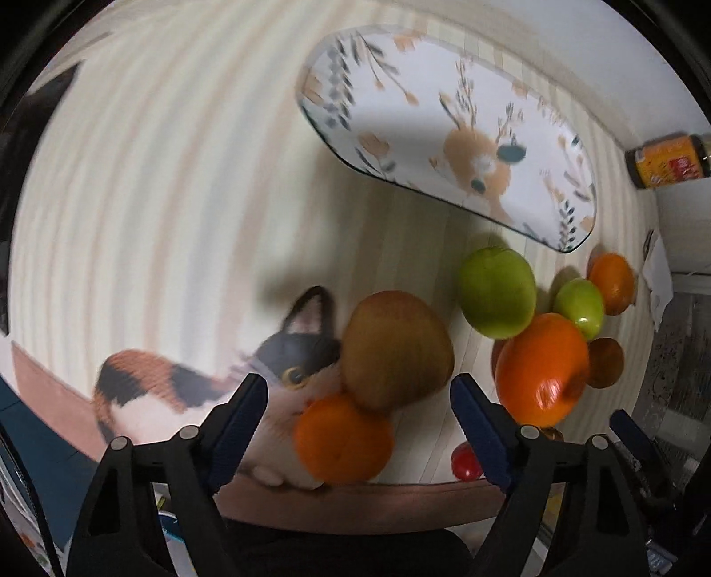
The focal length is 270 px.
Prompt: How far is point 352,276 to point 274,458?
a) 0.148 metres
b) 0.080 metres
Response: a

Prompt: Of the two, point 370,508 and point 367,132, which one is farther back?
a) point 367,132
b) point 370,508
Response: b

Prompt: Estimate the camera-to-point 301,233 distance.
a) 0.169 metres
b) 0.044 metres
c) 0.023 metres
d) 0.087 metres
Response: a

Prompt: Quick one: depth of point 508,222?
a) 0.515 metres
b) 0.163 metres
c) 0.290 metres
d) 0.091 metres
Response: b

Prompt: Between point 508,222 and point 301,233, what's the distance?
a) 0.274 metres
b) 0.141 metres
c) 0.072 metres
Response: b

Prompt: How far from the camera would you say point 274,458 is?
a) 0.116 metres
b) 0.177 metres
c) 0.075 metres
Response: b

